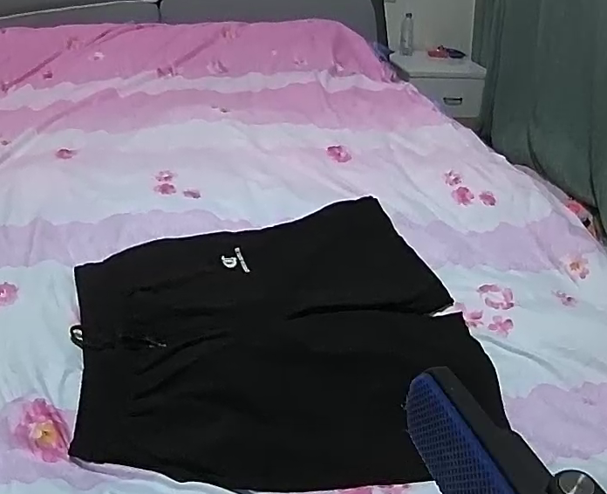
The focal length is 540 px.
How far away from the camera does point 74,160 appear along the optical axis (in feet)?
3.37

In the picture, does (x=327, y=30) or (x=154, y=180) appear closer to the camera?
(x=154, y=180)

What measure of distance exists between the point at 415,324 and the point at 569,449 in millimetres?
279

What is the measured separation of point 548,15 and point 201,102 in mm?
1444

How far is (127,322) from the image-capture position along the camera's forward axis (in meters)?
0.68

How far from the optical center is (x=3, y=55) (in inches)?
58.56

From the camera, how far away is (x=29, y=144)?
1080 millimetres

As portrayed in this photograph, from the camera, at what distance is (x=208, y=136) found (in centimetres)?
115.8

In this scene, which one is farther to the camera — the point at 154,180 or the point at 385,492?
the point at 154,180

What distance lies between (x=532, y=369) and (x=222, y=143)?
77.4cm

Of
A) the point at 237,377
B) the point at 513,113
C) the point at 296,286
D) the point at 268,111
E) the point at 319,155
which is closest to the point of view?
the point at 237,377

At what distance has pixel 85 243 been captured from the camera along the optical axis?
819 mm

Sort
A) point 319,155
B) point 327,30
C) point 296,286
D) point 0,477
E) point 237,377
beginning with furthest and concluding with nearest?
point 327,30, point 319,155, point 296,286, point 237,377, point 0,477

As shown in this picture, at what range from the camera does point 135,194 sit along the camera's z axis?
929 mm

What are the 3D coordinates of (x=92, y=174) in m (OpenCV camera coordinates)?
(-0.407, -0.140, 0.980)

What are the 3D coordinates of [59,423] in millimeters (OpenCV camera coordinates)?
(-278, 214, 562)

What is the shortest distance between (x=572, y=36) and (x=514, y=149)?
1.909ft

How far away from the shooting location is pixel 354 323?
711mm

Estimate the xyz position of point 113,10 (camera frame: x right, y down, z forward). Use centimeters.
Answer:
(-71.5, -93.2, 186.7)

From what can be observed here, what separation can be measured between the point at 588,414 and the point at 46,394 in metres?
0.70

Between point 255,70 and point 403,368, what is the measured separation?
1161mm

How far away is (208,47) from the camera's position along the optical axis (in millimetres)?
1641

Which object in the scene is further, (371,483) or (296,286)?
(296,286)
